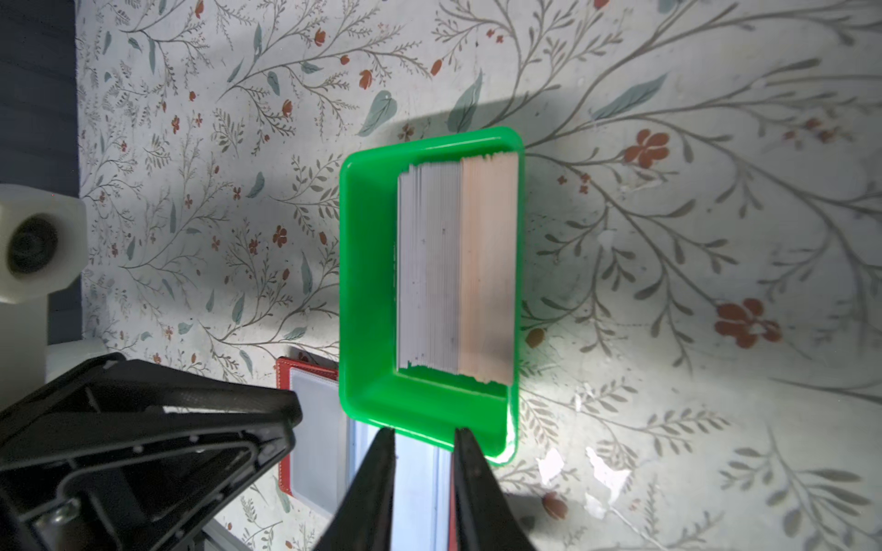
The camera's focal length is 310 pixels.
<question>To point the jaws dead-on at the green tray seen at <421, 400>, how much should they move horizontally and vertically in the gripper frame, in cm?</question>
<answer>0.1 cm left, then 4.8 cm down</answer>
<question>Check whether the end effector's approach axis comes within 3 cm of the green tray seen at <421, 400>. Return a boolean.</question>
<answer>false</answer>
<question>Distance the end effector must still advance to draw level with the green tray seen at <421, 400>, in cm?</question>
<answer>around 5.8 cm</answer>
